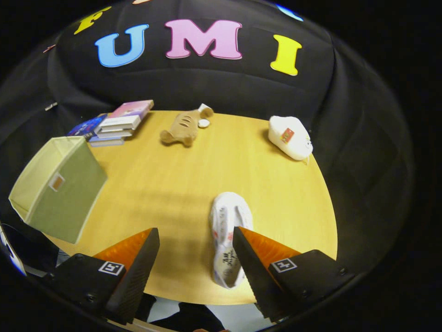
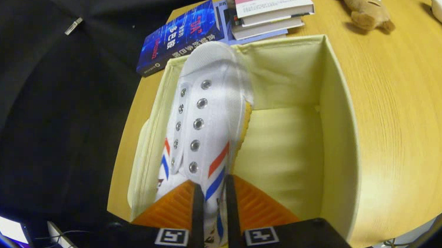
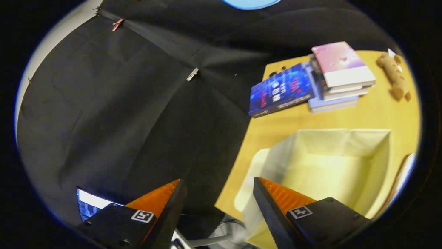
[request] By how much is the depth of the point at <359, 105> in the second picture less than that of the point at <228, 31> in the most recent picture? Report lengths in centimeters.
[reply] 28.5 cm
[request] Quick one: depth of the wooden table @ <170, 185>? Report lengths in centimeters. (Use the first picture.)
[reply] 37.9 cm
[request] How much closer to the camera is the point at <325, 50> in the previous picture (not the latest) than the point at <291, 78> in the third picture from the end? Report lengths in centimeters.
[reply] 45.5 cm
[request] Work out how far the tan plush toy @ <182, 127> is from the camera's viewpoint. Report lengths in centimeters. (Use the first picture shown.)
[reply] 49.2 cm
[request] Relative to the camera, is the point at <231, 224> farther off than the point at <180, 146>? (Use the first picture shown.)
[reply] no
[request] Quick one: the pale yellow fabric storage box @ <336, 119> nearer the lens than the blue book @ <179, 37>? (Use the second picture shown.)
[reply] yes
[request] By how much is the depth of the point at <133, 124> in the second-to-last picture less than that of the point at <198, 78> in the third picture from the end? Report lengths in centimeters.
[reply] 15.7 cm
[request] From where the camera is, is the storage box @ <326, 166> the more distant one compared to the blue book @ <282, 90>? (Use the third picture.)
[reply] no
